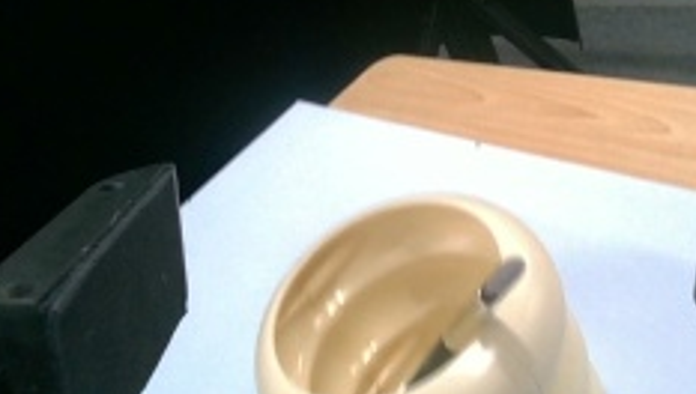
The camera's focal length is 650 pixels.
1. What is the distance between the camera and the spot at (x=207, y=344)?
Approximately 37.7 cm
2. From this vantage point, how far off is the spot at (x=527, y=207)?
Approximately 34.0 cm
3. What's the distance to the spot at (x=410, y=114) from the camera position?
Approximately 48.7 cm
